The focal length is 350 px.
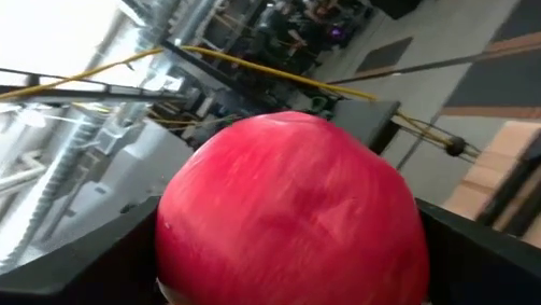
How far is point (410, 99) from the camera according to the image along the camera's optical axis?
3195 millimetres

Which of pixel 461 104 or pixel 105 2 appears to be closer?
pixel 461 104

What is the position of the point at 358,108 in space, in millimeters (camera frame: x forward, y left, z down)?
(1041, -258, -130)

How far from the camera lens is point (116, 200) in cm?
429.7

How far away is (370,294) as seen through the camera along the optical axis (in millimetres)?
78

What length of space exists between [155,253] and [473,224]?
8.1cm

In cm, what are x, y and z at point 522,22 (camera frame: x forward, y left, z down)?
(244.5, -172.3, -89.2)

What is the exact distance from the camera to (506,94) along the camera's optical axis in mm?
2125

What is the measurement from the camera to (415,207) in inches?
3.62

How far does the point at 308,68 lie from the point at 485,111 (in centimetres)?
380.0

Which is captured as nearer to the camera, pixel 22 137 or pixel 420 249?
pixel 420 249

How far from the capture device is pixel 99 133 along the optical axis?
447.7 centimetres

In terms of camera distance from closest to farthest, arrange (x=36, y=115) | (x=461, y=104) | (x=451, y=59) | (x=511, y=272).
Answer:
(x=511, y=272)
(x=461, y=104)
(x=451, y=59)
(x=36, y=115)

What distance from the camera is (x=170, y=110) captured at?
4608 mm

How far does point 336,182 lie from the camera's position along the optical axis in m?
0.084

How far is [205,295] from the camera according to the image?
0.080 meters

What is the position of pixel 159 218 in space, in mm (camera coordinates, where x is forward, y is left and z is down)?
(90, 29, 17)

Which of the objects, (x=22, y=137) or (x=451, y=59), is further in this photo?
(x=22, y=137)

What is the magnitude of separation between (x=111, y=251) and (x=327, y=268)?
0.150ft

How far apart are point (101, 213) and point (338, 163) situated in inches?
187.67

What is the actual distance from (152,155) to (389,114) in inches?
155.66

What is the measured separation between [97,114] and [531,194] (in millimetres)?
4558

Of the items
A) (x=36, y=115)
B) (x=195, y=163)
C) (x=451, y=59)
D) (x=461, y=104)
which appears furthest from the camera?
(x=36, y=115)
